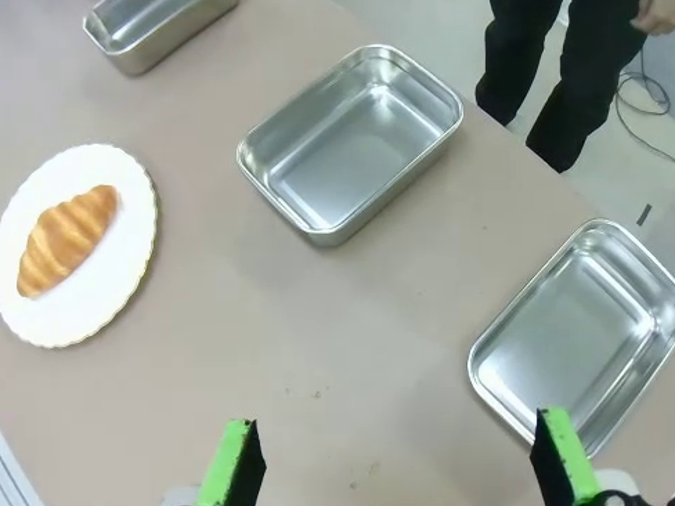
Could you estimate how far the surface at [599, 480] is from the camera? Use a full sentence. -> In camera coordinates, the surface at [599, 480] has a depth of 9.4 centimetres.
Tell me how far into the scene the bread at [64, 238] sits, measured from the camera. Use a full sentence. -> The depth of the bread at [64, 238] is 44.2 centimetres.
Depth to the surface at [501, 226], please. Use a full sentence. -> The photo places the surface at [501, 226] at a depth of 43.5 centimetres.
Is it the surface at [643, 115] or the surface at [143, 219] that's farther from the camera? Use a full sentence. -> Of the surface at [643, 115] and the surface at [143, 219], the one sitting further away is the surface at [643, 115].
camera to the surface at [90, 339] distance pls
Use a full sentence. -> Relative to the camera, the surface at [90, 339] sits at a depth of 44.5 centimetres.
Which is farther out, the surface at [631, 180] or the surface at [639, 407]? Use a full sentence. -> As for the surface at [631, 180] and the surface at [639, 407], the farther away is the surface at [631, 180].
Distance between the bread at [64, 238] and the surface at [143, 219] please
Use a full sentence. -> The distance from the bread at [64, 238] to the surface at [143, 219] is 8.3 centimetres.
